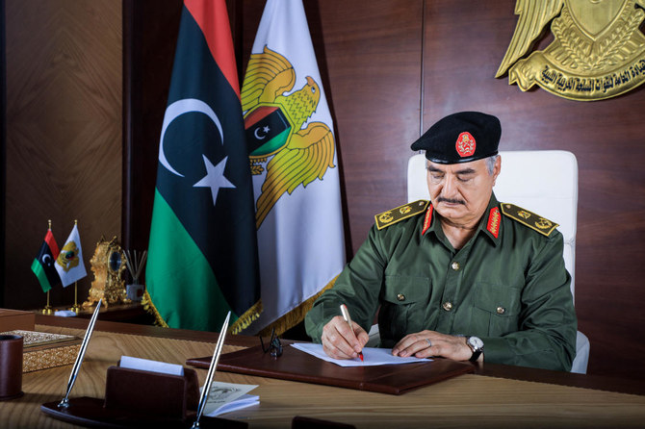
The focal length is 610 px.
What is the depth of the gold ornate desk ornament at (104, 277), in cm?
251.6
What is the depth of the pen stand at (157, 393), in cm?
83.4
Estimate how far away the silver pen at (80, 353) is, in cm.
95.2
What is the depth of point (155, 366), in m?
0.861
